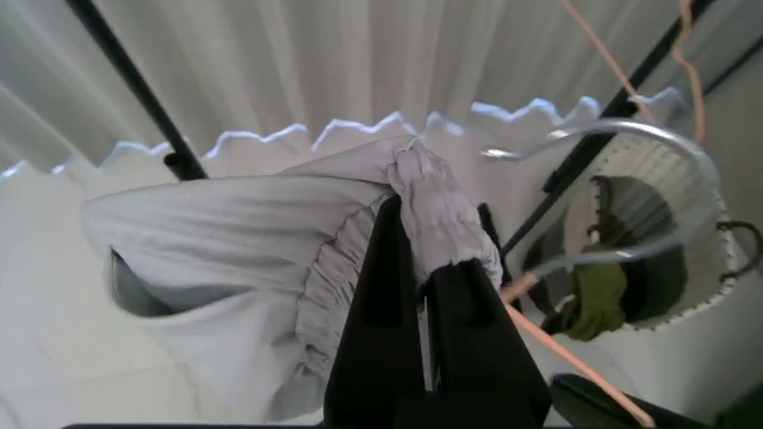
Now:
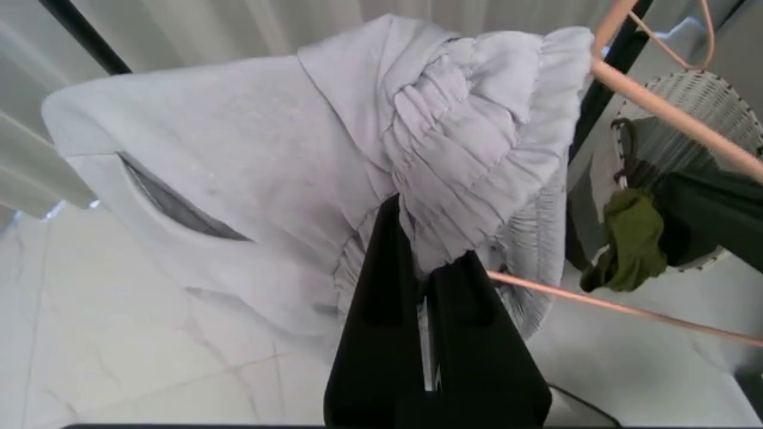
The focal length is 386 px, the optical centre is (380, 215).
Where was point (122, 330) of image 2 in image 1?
[68, 309]
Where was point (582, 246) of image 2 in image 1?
[548, 292]
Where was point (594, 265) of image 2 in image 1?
[557, 311]
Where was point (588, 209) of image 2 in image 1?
[558, 258]
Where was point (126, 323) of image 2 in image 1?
[75, 302]
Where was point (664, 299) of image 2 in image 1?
[616, 353]
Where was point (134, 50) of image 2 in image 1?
[132, 25]
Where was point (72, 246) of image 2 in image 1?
[28, 212]
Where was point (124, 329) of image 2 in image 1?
[71, 308]
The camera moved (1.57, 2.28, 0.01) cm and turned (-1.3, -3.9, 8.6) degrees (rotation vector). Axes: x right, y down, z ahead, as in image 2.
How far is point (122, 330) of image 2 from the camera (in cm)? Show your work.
Match in image 1: (68, 309)
Lens distortion: small
With the camera's turn undone = (68, 309) rotated by (1.3, 3.9, -8.6) degrees = (127, 337)
Parallax in y = 337 - 330 = 7 px, too small to triangulate
Depth ≈ 126.3 cm
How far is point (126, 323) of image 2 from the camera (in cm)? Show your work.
Match in image 1: (75, 302)
Lens distortion: small
With the camera's turn undone = (75, 302) rotated by (1.3, 3.9, -8.6) degrees = (132, 329)
Parallax in x = 132 - 126 = 6 px, too small to triangulate
Depth ≈ 127.1 cm
